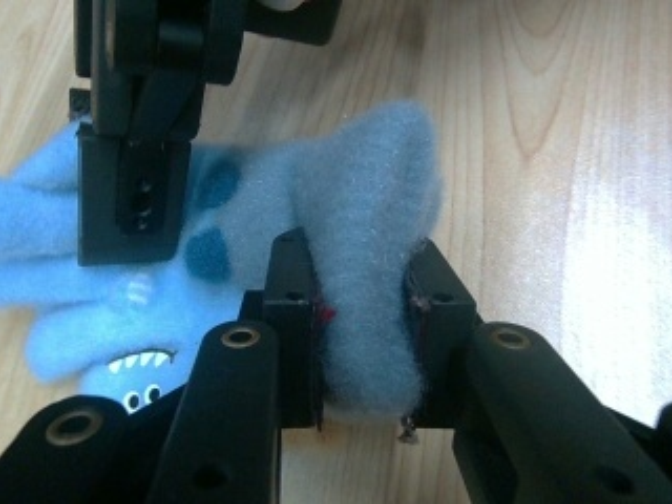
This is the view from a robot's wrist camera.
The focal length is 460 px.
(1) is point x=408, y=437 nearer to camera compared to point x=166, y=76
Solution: no
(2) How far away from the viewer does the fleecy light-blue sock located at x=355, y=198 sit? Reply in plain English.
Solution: The depth of the fleecy light-blue sock located at x=355, y=198 is 8.7 cm.
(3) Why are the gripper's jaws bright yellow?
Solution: The gripper's jaws are actually black, not yellow.
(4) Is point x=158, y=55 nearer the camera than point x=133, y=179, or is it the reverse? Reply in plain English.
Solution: In the depth comparison of point x=158, y=55 and point x=133, y=179, the closer one is point x=158, y=55.
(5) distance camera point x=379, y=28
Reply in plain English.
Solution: Along the camera's viewing axis, point x=379, y=28 is 16.6 cm out.
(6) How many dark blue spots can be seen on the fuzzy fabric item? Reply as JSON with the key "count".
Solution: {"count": 2}
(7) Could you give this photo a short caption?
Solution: Gripper pinching a fuzzy blue monster-faced item
